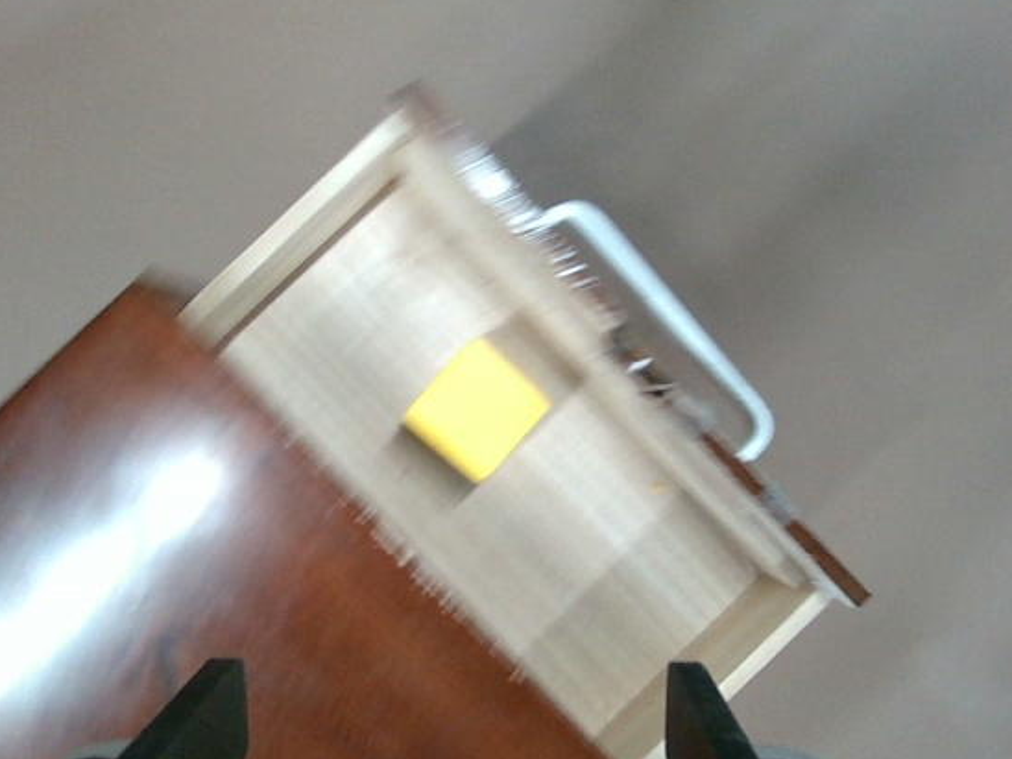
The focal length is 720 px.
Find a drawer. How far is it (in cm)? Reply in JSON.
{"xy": [619, 549], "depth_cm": 42.3}
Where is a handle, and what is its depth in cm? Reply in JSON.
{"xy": [591, 222], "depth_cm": 37.4}
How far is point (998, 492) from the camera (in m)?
0.54
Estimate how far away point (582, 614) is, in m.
0.42
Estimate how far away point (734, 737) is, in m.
0.12
